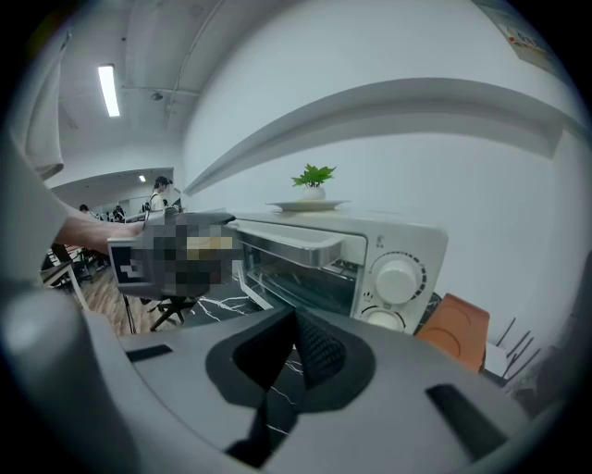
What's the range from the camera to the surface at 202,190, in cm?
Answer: around 210.6 cm
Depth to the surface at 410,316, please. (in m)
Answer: around 0.109 m
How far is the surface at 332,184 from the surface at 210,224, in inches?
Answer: around 25.8 in
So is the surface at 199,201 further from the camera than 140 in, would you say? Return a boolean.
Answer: false
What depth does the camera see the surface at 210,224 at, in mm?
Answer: around 195 mm
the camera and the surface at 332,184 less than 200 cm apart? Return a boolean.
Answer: true
